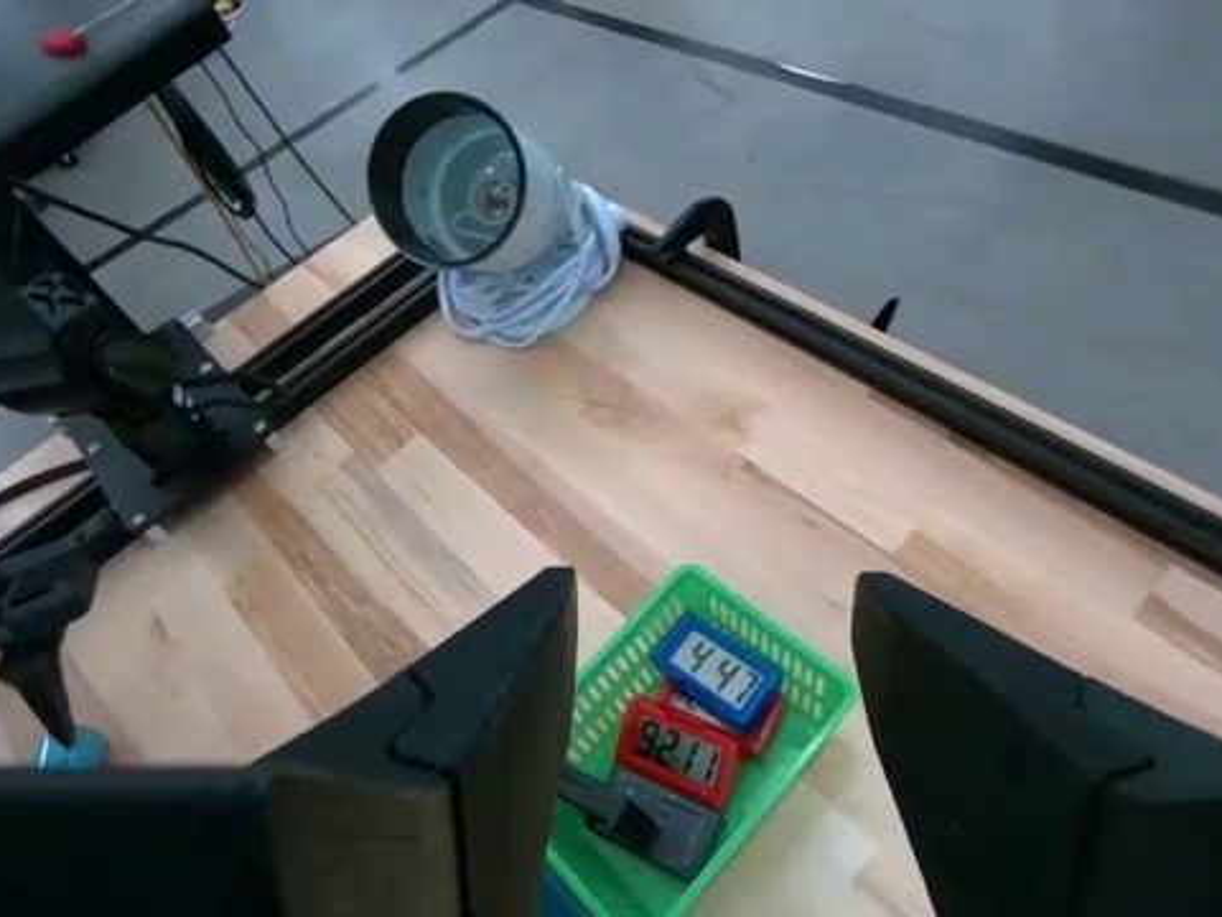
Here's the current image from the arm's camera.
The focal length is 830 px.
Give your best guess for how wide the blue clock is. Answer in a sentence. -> In reality, the blue clock is 3.8cm wide.
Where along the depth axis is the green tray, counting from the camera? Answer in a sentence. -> Looking through the camera, the green tray is about 44.0cm away.
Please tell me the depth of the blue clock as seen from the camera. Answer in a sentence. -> The distance between the lens and the blue clock is 43.4cm.
